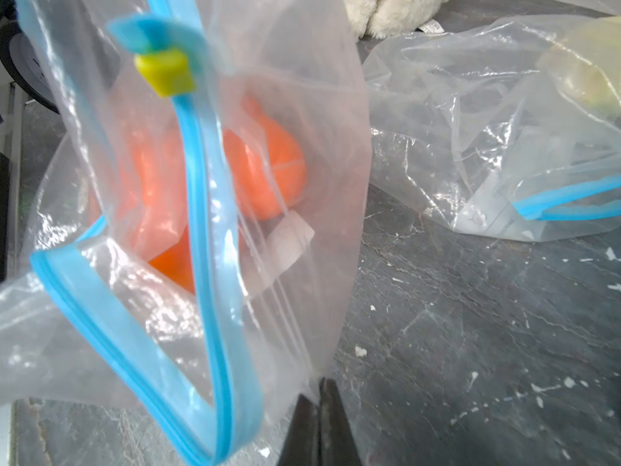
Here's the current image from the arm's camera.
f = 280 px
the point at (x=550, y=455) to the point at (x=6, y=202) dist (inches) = 18.5
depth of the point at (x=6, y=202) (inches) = 11.6
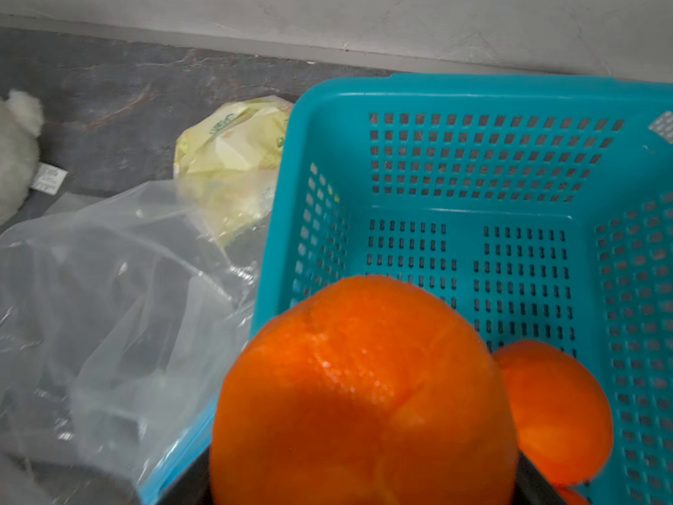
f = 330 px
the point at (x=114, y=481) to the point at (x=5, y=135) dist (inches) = 11.7
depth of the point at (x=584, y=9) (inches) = 10.3
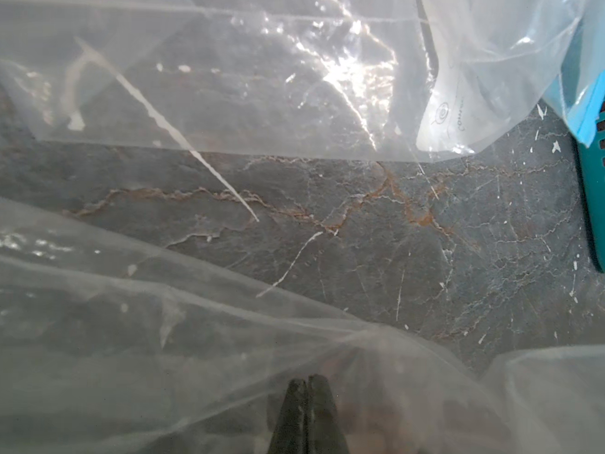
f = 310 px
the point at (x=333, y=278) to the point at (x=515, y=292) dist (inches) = 4.4
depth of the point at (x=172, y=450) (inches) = 3.3
